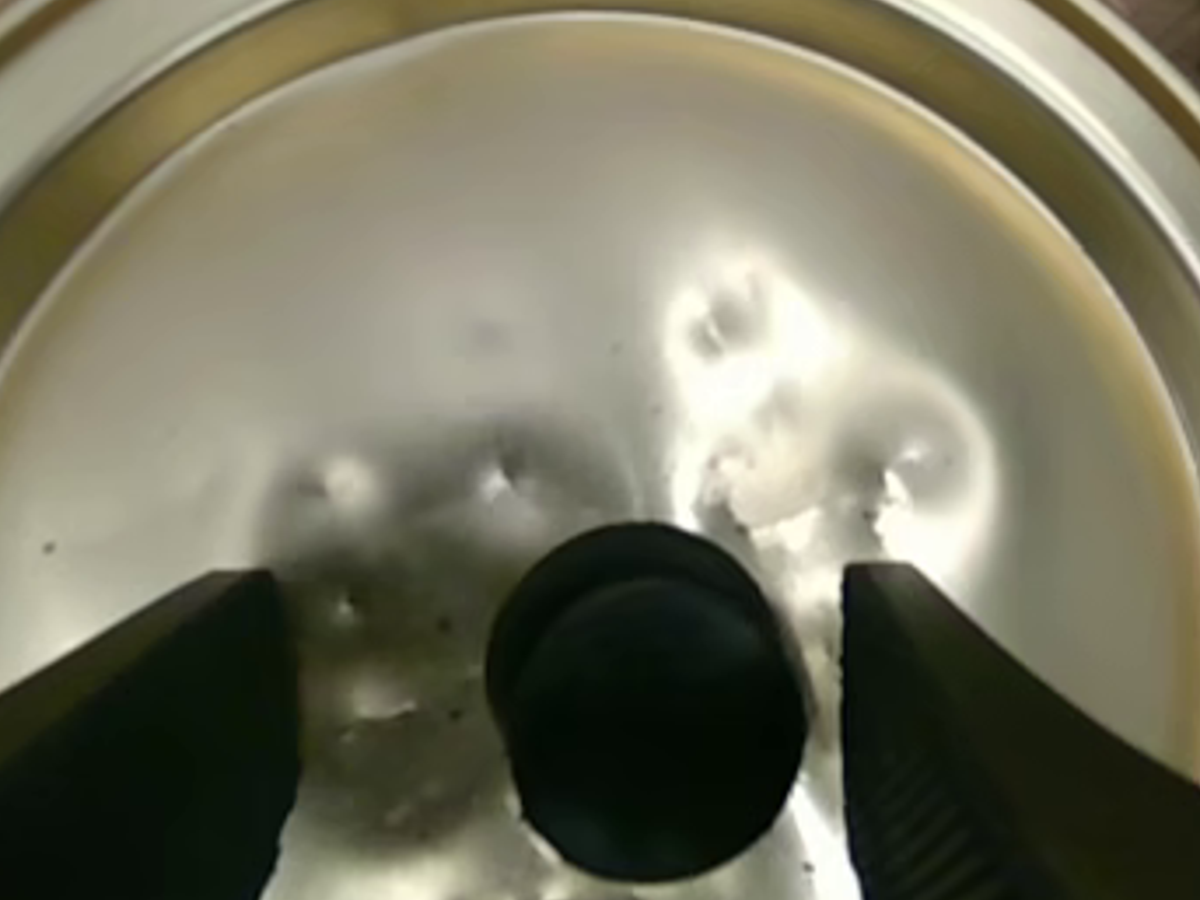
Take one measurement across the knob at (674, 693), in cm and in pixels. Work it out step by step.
Real span: about 2.4 cm
Edge pixels: (506, 744), (797, 657)
Apparent span = sqrt((797 - 506)^2 + (744 - 657)^2) = 304 px
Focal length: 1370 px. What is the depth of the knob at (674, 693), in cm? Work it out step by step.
Depth = focal length * real span / apparent span = 1370 * 2.4 / 304 = 10.8 cm
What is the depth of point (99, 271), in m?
0.132
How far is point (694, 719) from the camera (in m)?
0.106
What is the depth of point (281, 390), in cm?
13.2
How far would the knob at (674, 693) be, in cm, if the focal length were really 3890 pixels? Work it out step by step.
Depth = focal length * real span / apparent span = 3890 * 2.4 / 304 = 30.7 cm
